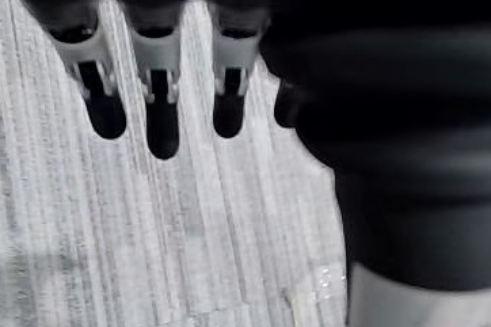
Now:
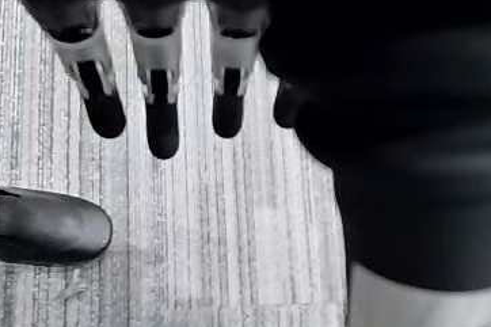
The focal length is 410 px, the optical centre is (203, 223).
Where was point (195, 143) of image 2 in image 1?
[51, 195]
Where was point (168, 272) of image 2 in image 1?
[38, 320]
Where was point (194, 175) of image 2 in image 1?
[53, 226]
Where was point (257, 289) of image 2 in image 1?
[123, 319]
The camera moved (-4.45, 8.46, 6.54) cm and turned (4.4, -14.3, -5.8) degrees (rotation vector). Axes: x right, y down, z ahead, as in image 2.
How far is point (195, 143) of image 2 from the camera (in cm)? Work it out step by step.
In image 1: (51, 195)
Lens distortion: small
Without the rotation = (51, 195) rotated by (-4.4, 14.3, 5.8) degrees = (162, 218)
Shift in y = 218 - 143 = 75 px
Pixels from centre = 218 - 223 = -5 px
Depth = (focal length * move down - pixels from centre * move ahead) / shift = (410 * 8.46 - (-5) * 6.54) / 75 = (3468.6 - (-32.7)) / 75 = 3501.3 / 75 = 46.7 cm
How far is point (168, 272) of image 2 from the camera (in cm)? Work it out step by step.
In image 1: (38, 320)
Lens distortion: small
Without the rotation = (38, 320) rotated by (-4.4, 14.3, 5.8) degrees = (136, 335)
Shift in y = 335 - 272 = 63 px
Pixels from centre = 335 - 223 = 112 px
Depth = (focal length * move down - pixels from centre * move ahead) / shift = (410 * 8.46 - 112 * 6.54) / 63 = (3468.6 - 732.48) / 63 = 2736.12 / 63 = 43.4 cm
